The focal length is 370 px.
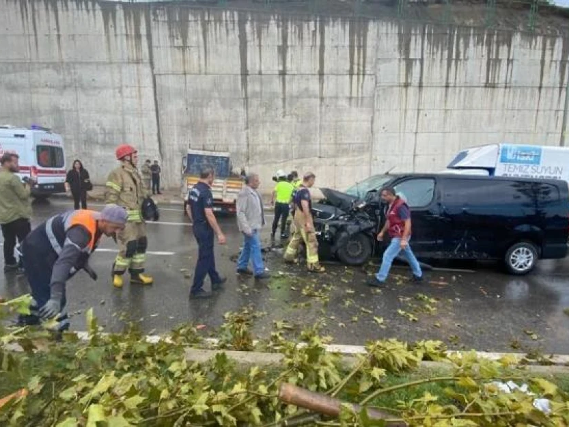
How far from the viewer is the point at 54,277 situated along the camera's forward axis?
3019 millimetres

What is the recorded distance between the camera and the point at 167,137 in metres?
17.2

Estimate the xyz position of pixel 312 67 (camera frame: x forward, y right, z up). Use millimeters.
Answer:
(16779, 1275, 6663)

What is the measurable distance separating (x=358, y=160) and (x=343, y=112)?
2326 millimetres

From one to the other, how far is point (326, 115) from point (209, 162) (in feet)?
21.9

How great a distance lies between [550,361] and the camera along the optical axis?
11.1 ft

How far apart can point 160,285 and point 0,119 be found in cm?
1737

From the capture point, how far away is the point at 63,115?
17.1 metres

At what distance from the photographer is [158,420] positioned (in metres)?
1.80

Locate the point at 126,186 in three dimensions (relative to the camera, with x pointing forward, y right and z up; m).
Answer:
(5.26, -2.30, 0.39)

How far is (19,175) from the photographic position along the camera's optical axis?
1187 cm

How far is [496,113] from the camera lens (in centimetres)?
1717

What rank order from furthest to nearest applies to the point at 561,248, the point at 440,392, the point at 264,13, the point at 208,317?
the point at 264,13 > the point at 561,248 > the point at 208,317 > the point at 440,392

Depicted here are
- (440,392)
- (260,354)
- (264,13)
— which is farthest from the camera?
(264,13)

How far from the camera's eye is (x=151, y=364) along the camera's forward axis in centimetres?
266

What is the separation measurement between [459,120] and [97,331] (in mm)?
18127

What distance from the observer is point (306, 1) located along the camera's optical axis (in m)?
16.9

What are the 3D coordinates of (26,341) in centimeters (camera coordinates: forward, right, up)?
(215, -154, -76)

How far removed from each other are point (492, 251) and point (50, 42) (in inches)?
765

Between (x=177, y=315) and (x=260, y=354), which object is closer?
(x=260, y=354)

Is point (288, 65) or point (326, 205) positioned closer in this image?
point (326, 205)

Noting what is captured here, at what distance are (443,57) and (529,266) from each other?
13090 mm
